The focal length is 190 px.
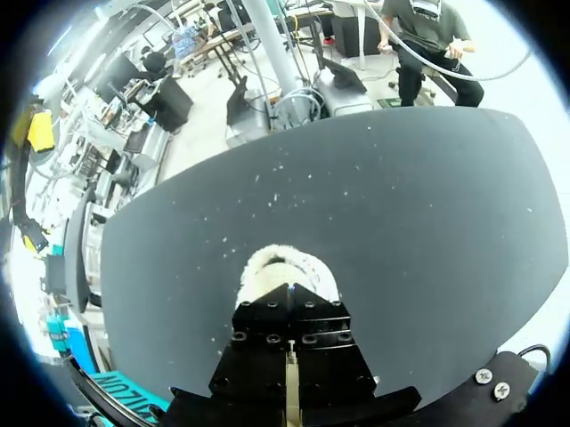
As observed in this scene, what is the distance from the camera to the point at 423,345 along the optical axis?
120 millimetres

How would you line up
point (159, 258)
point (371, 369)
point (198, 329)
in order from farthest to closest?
point (159, 258)
point (198, 329)
point (371, 369)

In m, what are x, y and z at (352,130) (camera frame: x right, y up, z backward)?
(0.078, 0.111, -0.208)

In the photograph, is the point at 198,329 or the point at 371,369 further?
the point at 198,329

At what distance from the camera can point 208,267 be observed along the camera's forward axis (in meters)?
0.205

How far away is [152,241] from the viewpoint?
0.248 meters

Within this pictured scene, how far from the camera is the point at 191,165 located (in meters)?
1.372

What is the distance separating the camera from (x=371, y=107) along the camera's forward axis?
77.7cm

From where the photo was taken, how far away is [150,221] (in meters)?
0.263

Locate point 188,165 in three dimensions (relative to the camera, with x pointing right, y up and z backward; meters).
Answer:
(-0.859, 0.446, -1.382)

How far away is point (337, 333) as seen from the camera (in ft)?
0.232

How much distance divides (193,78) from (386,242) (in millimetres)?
3529

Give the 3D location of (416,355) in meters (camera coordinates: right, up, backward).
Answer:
(0.127, -0.138, -0.118)

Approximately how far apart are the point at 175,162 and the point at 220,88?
1.057 metres

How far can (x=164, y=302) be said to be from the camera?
210 mm

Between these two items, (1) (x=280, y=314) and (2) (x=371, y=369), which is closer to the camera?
(1) (x=280, y=314)

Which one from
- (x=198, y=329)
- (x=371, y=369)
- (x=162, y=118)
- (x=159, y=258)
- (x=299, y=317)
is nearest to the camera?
(x=299, y=317)

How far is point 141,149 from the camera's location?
4.118 feet

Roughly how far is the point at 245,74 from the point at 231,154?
2147 mm

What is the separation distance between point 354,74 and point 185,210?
2.910 ft

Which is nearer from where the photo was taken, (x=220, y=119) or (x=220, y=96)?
(x=220, y=119)

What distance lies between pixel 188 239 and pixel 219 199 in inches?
2.75

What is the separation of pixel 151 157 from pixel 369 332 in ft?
6.438
